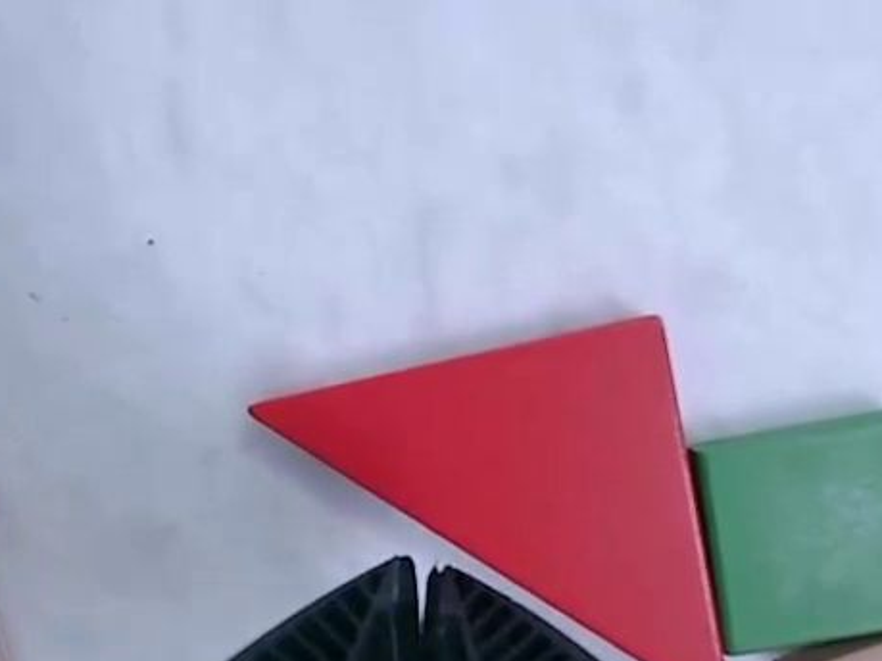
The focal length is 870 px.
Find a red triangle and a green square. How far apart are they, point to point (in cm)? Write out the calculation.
Red triangle: pixel (535, 483), depth ≈ 15.2 cm
Green square: pixel (817, 529), depth ≈ 15.0 cm
Gap across the image ≈ 4.9 cm
Depth gap = 15.2 - 15.0 = 0.2 cm
Distance = √(gap across the image² + depth gap²) = √(4.9² + 0.2²) = 4.9 cm
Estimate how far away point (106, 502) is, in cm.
16.4
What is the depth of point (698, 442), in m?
0.156
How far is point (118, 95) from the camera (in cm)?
15.2
